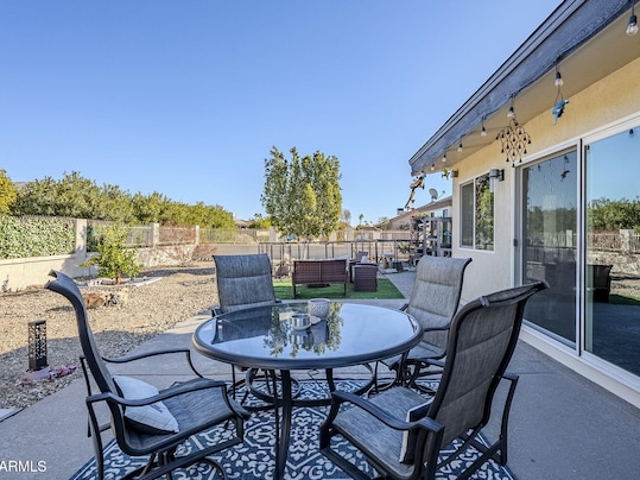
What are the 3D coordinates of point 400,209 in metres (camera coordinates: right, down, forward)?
(2.41, -0.90, 10.14)

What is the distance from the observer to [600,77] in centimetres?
308

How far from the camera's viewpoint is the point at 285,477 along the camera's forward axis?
2030 mm

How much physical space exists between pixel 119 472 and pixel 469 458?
82.1 inches

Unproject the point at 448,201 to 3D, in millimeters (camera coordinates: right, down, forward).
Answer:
(4399, -1317, 11615)

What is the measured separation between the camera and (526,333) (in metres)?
4.52

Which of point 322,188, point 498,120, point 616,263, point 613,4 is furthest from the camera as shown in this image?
point 322,188

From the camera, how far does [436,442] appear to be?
4.05 ft

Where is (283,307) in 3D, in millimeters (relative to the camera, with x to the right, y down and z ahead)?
(-327, 616, 3242)

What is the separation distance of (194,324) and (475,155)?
5.61 metres

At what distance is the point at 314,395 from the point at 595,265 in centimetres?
300

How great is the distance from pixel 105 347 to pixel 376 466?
4.39 metres

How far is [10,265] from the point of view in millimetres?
8749

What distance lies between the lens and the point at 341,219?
18.3 meters

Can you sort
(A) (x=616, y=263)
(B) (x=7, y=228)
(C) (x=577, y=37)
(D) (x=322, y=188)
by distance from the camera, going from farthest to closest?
(D) (x=322, y=188) > (B) (x=7, y=228) > (A) (x=616, y=263) > (C) (x=577, y=37)

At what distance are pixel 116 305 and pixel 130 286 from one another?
131 centimetres

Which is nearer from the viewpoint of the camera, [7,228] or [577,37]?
[577,37]

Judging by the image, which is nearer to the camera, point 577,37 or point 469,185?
point 577,37

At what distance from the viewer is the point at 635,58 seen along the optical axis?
2.70 meters

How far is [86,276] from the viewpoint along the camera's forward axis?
10.9 meters

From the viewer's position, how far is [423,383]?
127 inches

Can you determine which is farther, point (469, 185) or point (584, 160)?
point (469, 185)

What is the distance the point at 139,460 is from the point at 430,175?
7940 mm
